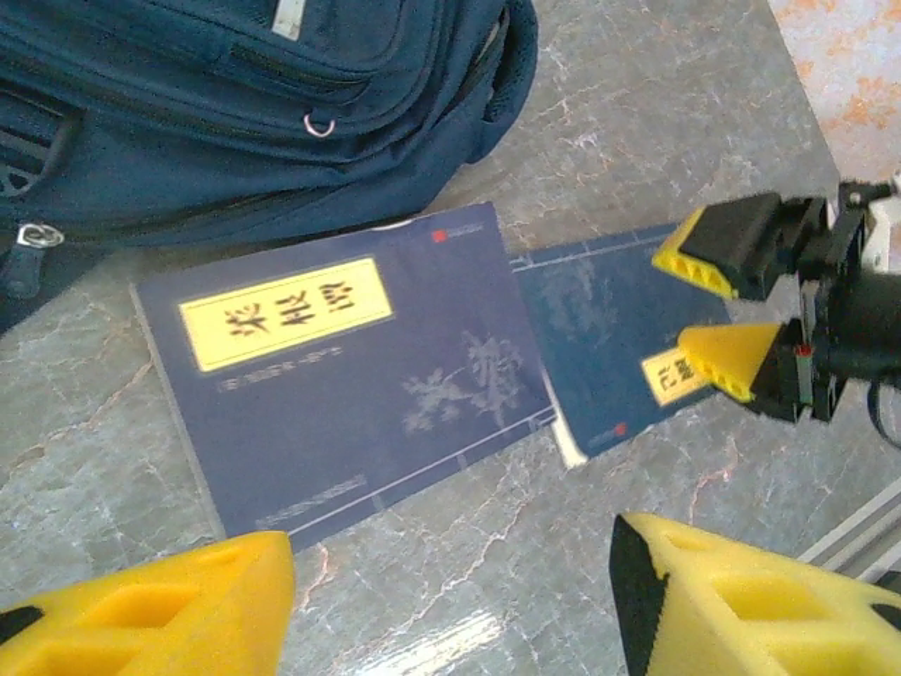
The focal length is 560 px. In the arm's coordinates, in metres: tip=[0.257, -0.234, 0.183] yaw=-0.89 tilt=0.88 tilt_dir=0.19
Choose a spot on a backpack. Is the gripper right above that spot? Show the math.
Backpack: pixel (164, 123)
Where the gripper would land: (258, 525)
Error right in the image ≈ -0.058 m
Error up in the image ≈ 0.142 m
Image right, in the arm's axes = (cos(yaw), sin(yaw)) = (cos(-0.89), sin(-0.89)) = (0.629, -0.777)
Image up, in the arm's axes = (-sin(yaw), cos(yaw)) = (0.777, 0.629)
Move = error right × image right + error up × image up = -0.058 × (0.629, -0.777) + 0.142 × (0.777, 0.629) = (0.074, 0.134) m
Target = tip + move = (0.257, -0.234) + (0.074, 0.134) = (0.331, -0.100) m
Distance to move = √(0.074² + 0.134²) = 0.153 m
Lined up (within 0.02 m)? 0.153 ≥ 0.02, so no
